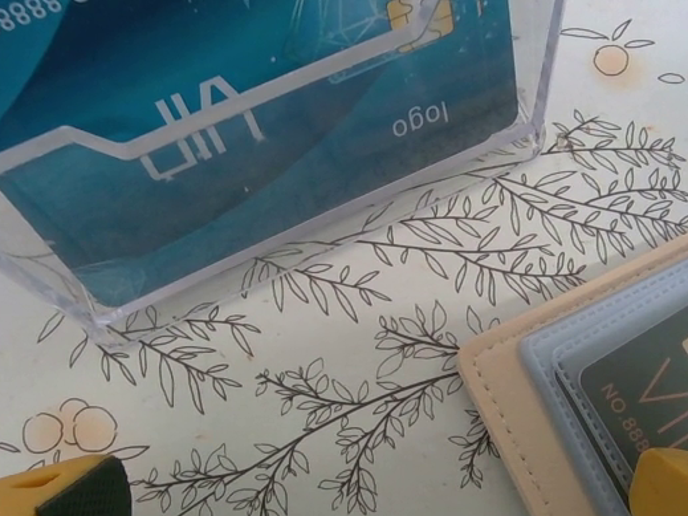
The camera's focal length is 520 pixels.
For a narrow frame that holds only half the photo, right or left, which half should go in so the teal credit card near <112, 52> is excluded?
right
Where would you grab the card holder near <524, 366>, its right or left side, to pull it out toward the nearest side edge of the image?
right
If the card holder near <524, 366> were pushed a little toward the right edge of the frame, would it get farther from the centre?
yes
